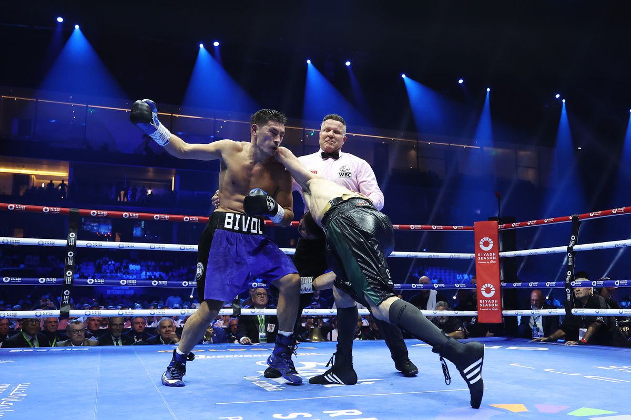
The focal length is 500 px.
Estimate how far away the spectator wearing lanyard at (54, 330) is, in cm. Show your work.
Edge pixels: (44, 318), (56, 345)
Physical size: about 27.1 cm
Size in pixels = sqrt((56 - 44)^2 + (345 - 318)^2) = 30 px
Distance from the camera = focal length * physical size / size in pixels = 500 * 27.1 / 30 = 451.7 cm
